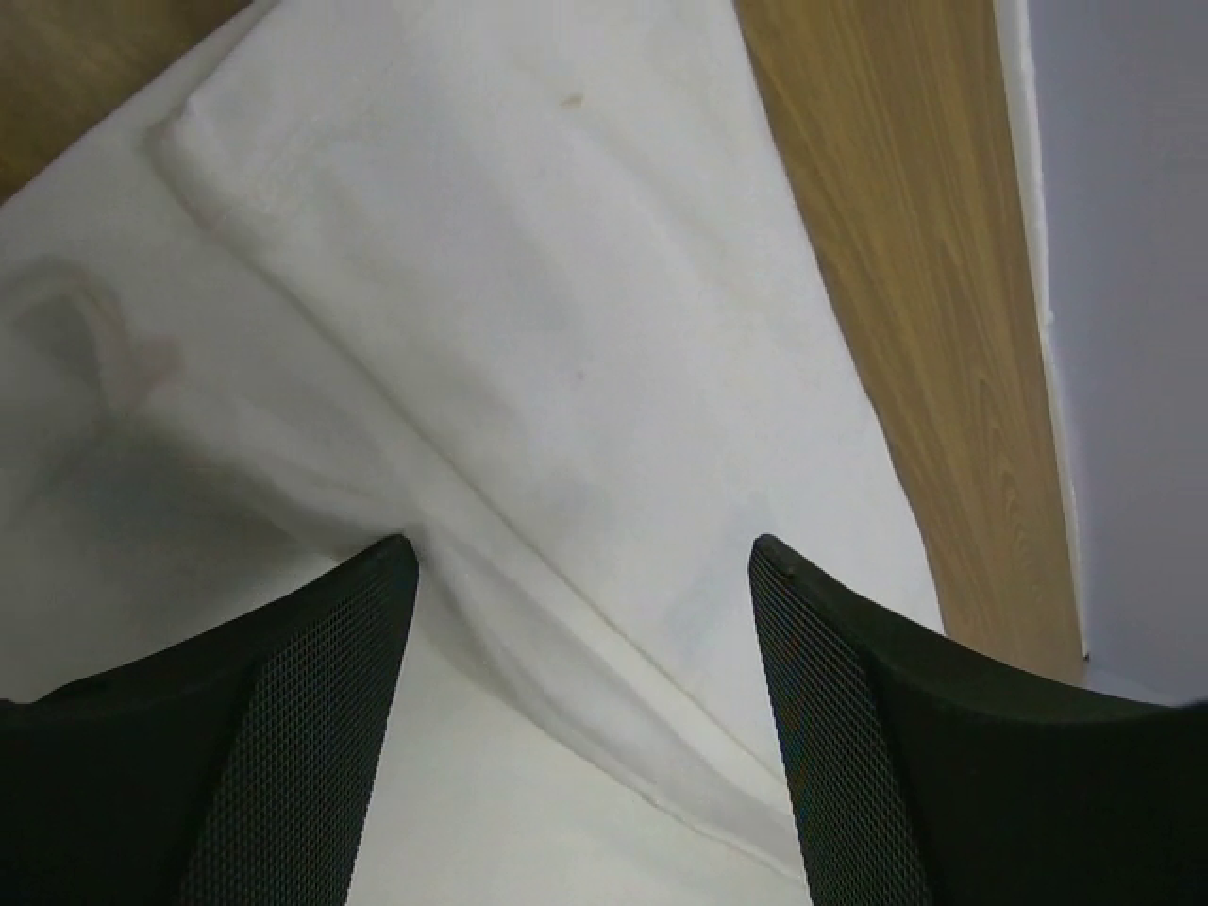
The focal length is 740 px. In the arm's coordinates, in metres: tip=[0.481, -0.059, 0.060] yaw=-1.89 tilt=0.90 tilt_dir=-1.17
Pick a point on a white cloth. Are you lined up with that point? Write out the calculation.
White cloth: at (504, 316)
Spot straight below the gripper: (472, 504)
Gap right in the image ≈ 0.010 m
Gap up in the image ≈ 0.043 m
Image right, in the arm's axes = (cos(yaw), sin(yaw)) = (cos(-1.89), sin(-1.89)) = (-0.314, -0.949)
Image up, in the arm's axes = (-sin(yaw), cos(yaw)) = (0.949, -0.314)
Move = gap right · image right + gap up · image up = 0.010 · (-0.314, -0.949) + 0.043 · (0.949, -0.314) = (0.038, -0.023) m
New position = tip + move = (0.481, -0.059) + (0.038, -0.023) = (0.519, -0.082) m
Length of the move = √(0.038² + (-0.023)²) = 0.044 m
Lined up (within 0.02 m)? 0.044 ≥ 0.02, so no
